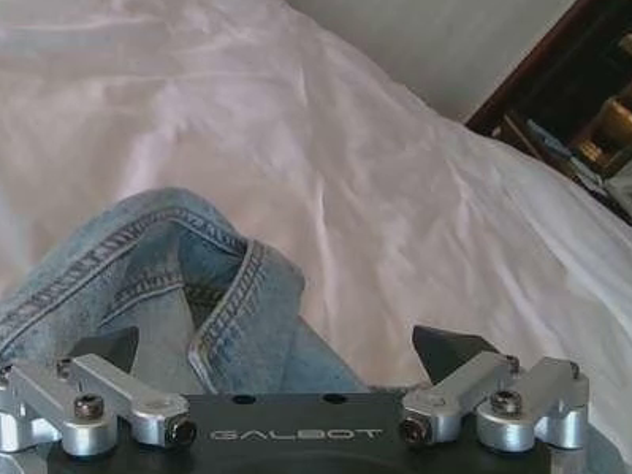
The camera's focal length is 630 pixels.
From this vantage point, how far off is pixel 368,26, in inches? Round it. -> 140 inches.
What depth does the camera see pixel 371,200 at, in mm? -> Depth: 821 millimeters.
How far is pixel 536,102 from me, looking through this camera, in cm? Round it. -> 379 centimeters, roughly.
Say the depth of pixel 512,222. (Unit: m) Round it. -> Its depth is about 1.23 meters.
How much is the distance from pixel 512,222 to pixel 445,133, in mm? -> That's roughly 327 millimeters.
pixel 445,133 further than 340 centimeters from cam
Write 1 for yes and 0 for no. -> 0
